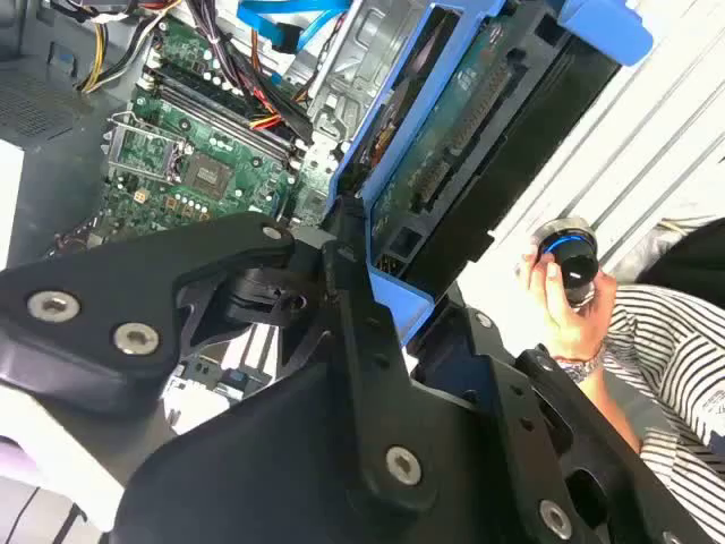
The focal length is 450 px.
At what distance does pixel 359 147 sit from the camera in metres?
0.194

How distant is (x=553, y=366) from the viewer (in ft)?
0.386

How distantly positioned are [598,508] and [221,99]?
416mm

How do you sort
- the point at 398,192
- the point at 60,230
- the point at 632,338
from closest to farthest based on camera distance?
the point at 398,192
the point at 60,230
the point at 632,338

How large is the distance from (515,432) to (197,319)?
0.217 feet

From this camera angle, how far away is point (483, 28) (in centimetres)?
11.5

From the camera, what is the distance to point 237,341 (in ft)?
1.590

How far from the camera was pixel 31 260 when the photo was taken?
400 millimetres

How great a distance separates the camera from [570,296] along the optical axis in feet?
1.655

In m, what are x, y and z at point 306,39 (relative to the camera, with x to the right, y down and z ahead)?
(-0.043, -0.183, 0.354)

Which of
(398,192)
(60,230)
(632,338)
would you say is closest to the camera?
(398,192)

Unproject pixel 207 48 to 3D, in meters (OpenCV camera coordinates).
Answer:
(-0.136, -0.197, 0.397)

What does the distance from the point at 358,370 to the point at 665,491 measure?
0.067m

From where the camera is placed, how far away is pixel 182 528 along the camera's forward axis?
0.166 feet

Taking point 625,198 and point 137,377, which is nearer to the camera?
point 137,377

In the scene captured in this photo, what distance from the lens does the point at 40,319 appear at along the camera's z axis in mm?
61

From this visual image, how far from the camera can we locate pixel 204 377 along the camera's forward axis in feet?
1.402

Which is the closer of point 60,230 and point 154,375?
point 154,375

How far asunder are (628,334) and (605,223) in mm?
362

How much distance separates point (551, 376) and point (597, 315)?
0.454 metres

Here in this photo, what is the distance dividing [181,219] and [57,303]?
452 mm

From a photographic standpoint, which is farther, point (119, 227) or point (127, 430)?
point (119, 227)

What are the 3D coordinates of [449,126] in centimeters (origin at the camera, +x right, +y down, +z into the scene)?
(2.2, -3.6, 11.3)
